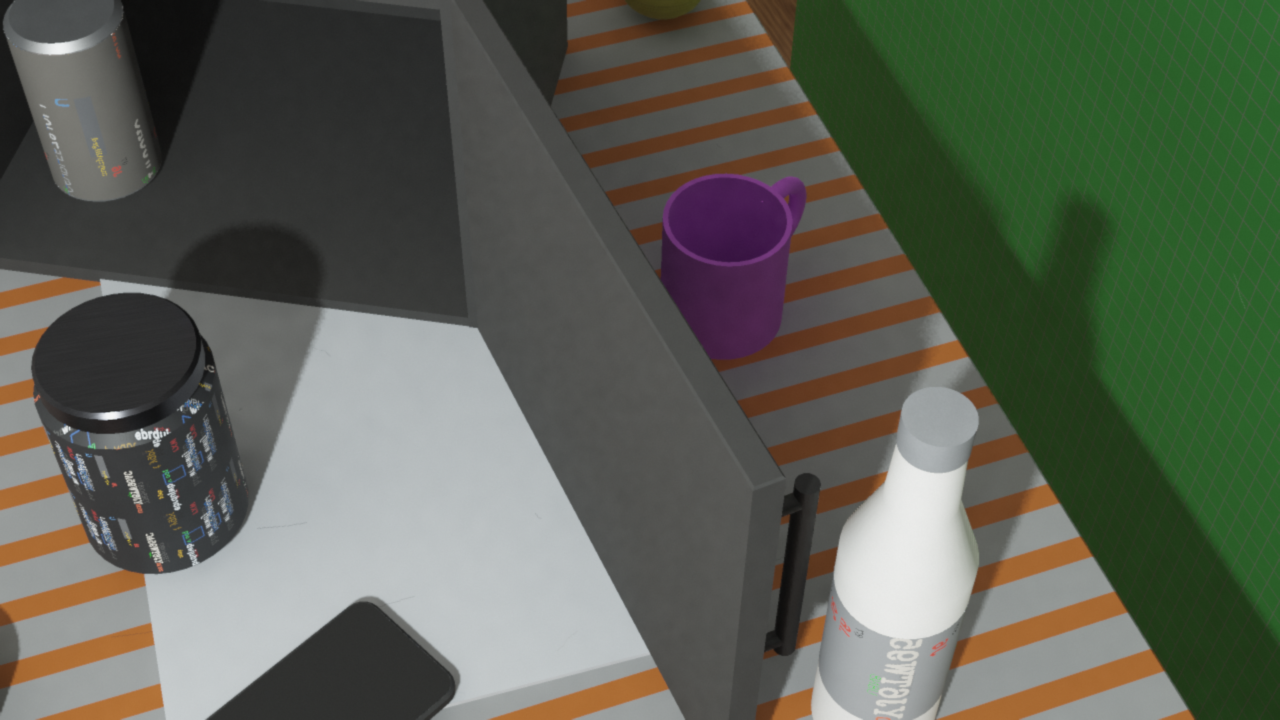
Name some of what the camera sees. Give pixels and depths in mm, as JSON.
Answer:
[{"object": "can", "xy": [85, 95], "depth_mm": 1002}, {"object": "mug", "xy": [730, 232], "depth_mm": 1027}]

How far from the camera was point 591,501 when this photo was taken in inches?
35.17

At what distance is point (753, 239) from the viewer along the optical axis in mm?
1024

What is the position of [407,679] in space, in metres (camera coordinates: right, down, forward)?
(-0.113, 0.155, 0.861)

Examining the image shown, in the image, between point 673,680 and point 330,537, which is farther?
point 330,537

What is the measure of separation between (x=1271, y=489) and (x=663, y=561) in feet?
1.549

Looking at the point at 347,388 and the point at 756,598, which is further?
the point at 347,388

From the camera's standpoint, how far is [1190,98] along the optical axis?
1061 millimetres

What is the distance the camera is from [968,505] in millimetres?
945

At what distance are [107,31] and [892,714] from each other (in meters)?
0.567

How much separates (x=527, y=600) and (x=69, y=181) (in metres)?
0.395

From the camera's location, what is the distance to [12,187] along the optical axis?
107.6 cm

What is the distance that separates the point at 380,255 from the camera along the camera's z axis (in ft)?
3.424

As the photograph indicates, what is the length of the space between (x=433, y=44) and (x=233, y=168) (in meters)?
0.165

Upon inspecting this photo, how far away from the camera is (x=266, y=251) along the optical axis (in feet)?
3.427

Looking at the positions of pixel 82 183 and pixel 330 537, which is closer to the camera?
pixel 330 537

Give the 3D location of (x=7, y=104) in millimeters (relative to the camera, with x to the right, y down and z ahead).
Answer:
(-385, -155, 1076)

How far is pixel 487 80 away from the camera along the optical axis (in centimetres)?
81.8
